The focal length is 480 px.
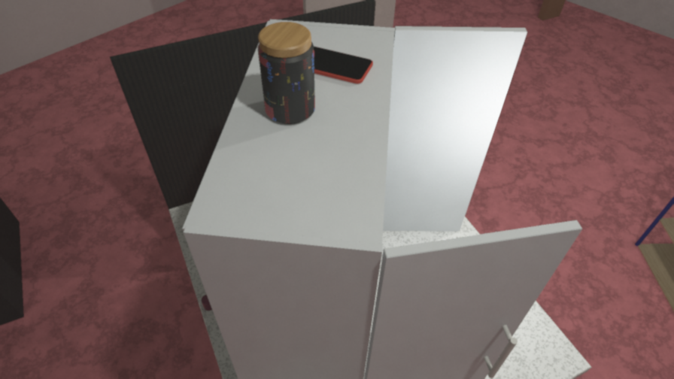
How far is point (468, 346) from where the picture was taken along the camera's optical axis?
81.1cm

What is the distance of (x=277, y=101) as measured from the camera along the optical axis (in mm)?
679

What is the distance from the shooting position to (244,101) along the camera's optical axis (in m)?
0.749

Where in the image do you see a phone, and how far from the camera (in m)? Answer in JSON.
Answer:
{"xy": [341, 65], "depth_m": 0.805}

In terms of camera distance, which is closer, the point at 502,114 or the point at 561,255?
the point at 561,255

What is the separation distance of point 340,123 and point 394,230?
2.312 feet

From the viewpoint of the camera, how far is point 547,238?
0.591m

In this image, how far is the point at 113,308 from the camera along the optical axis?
6.277 feet

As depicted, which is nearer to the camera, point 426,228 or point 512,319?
point 512,319

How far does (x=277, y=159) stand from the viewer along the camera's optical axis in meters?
0.664

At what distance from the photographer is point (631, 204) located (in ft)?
7.612

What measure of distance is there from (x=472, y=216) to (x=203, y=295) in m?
1.453

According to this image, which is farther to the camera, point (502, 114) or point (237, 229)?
point (502, 114)

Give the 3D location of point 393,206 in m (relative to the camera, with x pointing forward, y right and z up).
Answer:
(1.289, 0.154, -0.046)

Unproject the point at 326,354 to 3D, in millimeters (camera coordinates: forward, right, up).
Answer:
(797, -18, -276)

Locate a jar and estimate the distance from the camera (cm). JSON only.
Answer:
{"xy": [287, 71], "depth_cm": 64.0}

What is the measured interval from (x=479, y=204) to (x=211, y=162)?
1864 mm

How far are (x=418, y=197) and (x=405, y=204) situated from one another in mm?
41

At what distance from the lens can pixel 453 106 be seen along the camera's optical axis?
40.85 inches
